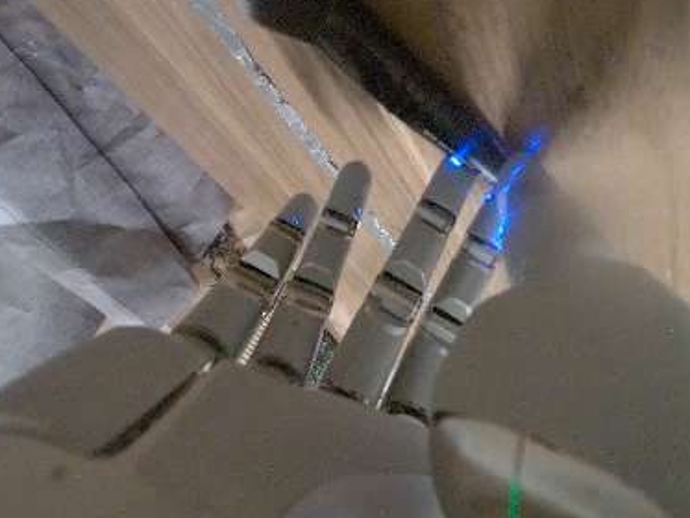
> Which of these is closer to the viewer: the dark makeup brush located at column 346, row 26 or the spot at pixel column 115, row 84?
The dark makeup brush located at column 346, row 26.
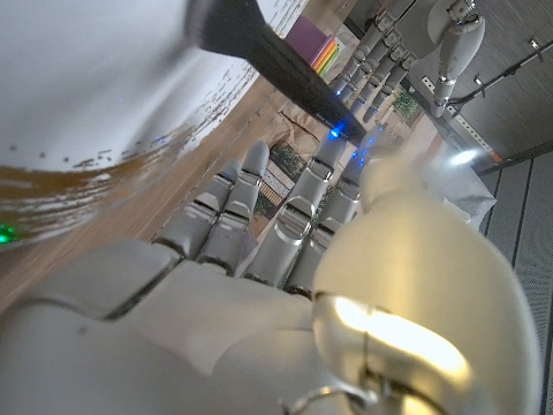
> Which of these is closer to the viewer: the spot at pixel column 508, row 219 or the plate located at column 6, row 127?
The plate located at column 6, row 127.
